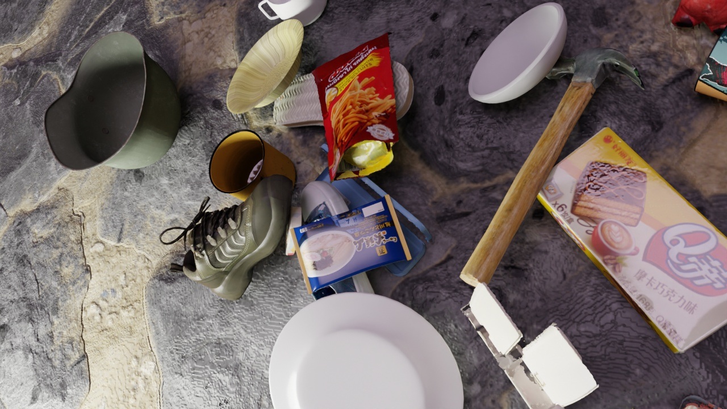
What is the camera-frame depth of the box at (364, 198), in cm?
72.0
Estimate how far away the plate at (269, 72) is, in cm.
86.5
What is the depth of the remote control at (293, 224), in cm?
73.8
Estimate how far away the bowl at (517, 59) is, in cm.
67.1
